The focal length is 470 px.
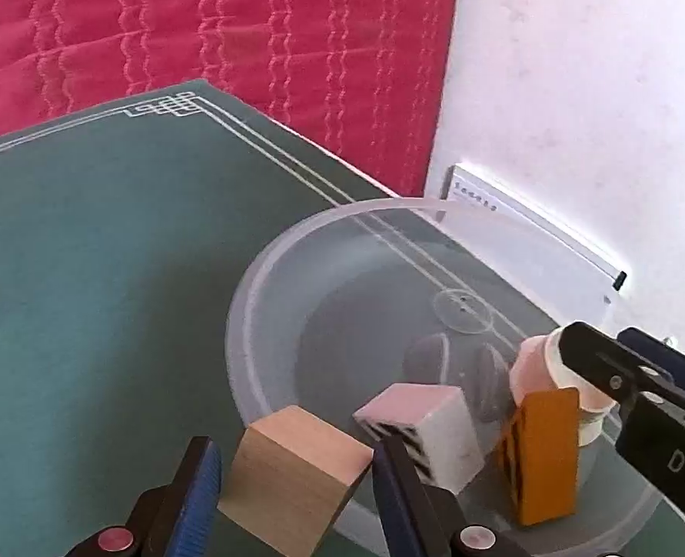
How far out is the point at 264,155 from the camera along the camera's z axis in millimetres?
388

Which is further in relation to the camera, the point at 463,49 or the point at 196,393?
the point at 463,49

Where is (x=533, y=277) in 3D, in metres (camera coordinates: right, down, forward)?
(0.126, -0.003, 0.294)

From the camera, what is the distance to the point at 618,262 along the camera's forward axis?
73.5 cm

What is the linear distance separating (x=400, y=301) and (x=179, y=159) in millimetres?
228

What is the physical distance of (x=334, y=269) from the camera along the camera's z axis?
0.27 meters

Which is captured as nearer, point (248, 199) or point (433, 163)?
point (248, 199)

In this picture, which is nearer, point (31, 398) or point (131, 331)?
point (31, 398)

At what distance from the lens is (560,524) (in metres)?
0.17

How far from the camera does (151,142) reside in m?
0.39

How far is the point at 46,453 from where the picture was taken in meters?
0.17

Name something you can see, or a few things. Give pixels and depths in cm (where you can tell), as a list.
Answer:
- striped grey block (425, 435): 17.2 cm
- wooden cube (298, 492): 10.5 cm
- clear bowl (275, 277)
- green table (68, 261): 26.1 cm

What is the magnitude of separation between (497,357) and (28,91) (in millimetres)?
514

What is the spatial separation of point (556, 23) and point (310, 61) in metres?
0.42

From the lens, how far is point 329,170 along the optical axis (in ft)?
1.25

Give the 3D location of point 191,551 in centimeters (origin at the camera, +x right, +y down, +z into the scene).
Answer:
(-2.8, 5.2, 7.6)

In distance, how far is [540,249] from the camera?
11.16 inches

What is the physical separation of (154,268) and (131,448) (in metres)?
0.12
